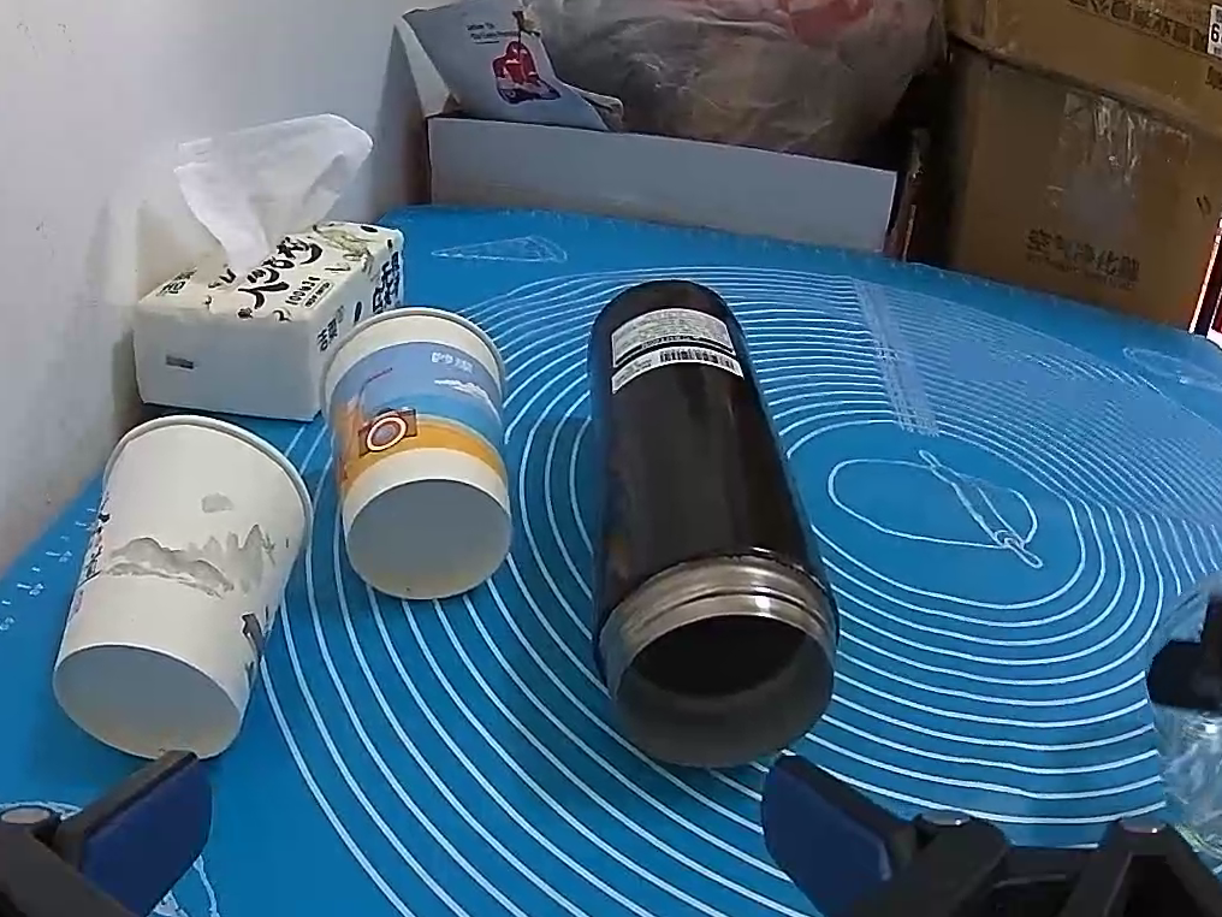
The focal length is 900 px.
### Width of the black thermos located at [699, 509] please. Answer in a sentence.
The black thermos located at [699, 509] measures 5.4 centimetres across.

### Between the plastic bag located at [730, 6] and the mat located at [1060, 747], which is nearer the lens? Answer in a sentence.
Looking at the mat located at [1060, 747] and the plastic bag located at [730, 6], what sits nearer the lens is the mat.

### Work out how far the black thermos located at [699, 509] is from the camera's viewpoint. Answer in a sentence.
Relative to the camera, the black thermos located at [699, 509] sits at a depth of 22.6 centimetres.

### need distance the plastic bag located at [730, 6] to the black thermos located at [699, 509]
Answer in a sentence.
Measured point to point, the plastic bag located at [730, 6] and the black thermos located at [699, 509] are 55.6 centimetres apart.

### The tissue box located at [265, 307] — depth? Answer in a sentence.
Measured from the camera, the tissue box located at [265, 307] is 35.4 centimetres away.

